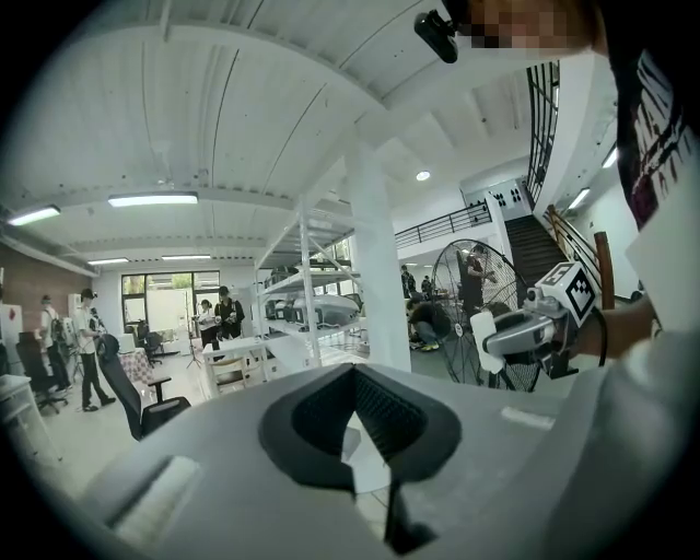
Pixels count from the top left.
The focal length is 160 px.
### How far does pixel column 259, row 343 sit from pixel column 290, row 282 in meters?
About 1.30m

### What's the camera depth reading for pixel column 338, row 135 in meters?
About 1.40m

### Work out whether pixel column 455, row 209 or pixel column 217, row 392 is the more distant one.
Pixel column 455, row 209

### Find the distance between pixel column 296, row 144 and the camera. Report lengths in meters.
About 1.44m

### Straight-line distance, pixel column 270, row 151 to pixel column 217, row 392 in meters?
About 2.80m

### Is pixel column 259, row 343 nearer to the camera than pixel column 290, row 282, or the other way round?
Pixel column 290, row 282

